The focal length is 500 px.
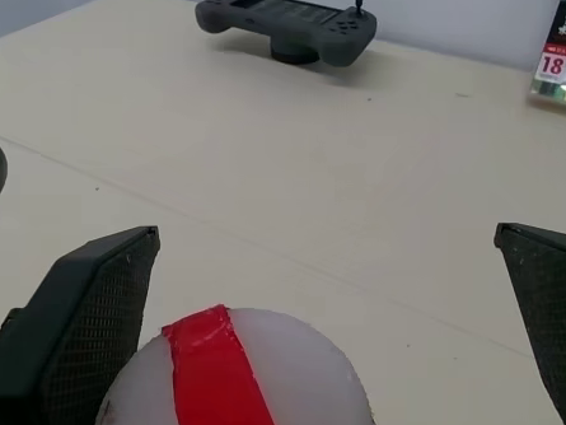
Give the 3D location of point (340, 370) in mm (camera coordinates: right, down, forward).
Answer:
(8, 22, 72)

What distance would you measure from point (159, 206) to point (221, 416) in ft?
1.091

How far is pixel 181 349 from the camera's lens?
0.072 meters

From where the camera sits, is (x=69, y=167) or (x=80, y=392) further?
(x=69, y=167)

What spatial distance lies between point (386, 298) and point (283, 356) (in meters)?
0.255

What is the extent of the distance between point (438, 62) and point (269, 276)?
0.383 m

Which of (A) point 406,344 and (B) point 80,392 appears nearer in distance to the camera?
(B) point 80,392

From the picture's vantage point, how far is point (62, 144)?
44.8cm

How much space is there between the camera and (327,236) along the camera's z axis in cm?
35.8

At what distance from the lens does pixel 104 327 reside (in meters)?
0.075

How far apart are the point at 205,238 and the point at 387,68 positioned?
1.088 ft

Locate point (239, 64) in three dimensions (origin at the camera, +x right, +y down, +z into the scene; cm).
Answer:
(-5.0, -17.3, 57.8)

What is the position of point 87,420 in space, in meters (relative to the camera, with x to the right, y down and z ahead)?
(-0.027, 0.028, 0.068)

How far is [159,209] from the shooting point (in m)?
0.381

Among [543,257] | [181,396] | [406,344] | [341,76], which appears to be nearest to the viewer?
[181,396]

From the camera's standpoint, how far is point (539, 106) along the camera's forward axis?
20.04 inches

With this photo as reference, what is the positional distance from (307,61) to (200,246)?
0.307m

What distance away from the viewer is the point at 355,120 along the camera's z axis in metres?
0.483

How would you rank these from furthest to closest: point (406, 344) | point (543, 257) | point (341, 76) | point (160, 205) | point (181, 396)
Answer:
point (341, 76), point (160, 205), point (406, 344), point (543, 257), point (181, 396)

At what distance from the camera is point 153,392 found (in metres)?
0.068

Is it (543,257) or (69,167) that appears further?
(69,167)

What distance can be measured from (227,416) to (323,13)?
0.554m

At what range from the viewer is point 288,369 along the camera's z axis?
2.73 inches
